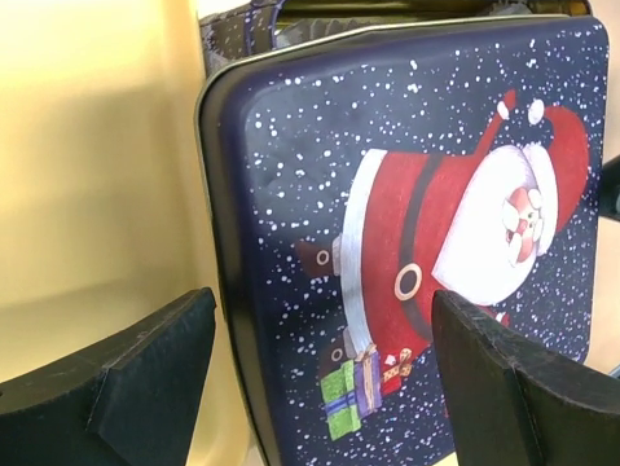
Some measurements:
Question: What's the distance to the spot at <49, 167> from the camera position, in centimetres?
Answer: approximately 16.3 cm

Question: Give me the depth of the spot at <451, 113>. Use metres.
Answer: approximately 0.160 m

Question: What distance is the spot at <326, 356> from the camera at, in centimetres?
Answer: approximately 15.5 cm

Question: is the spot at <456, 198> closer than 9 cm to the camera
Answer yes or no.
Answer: no

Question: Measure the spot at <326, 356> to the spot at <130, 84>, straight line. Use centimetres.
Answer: approximately 11.0 cm

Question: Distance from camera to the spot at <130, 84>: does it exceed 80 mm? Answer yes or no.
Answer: yes

